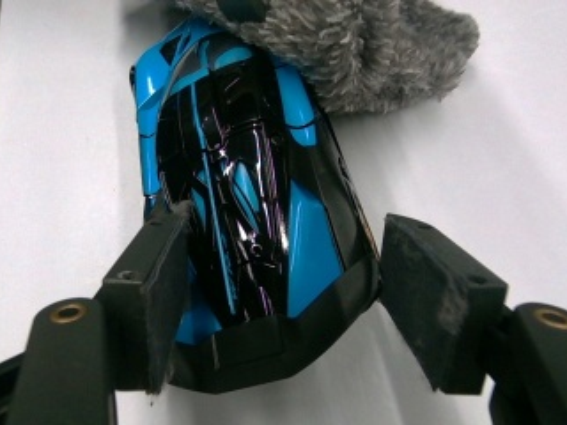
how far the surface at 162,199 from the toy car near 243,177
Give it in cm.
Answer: ~2.4 cm
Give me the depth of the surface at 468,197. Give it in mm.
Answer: ~167 mm
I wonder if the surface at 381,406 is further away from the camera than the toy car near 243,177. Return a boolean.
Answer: true
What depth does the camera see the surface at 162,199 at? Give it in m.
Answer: ~0.099 m
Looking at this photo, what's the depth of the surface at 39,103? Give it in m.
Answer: ~0.163 m
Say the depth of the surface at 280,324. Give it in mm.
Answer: ~78 mm
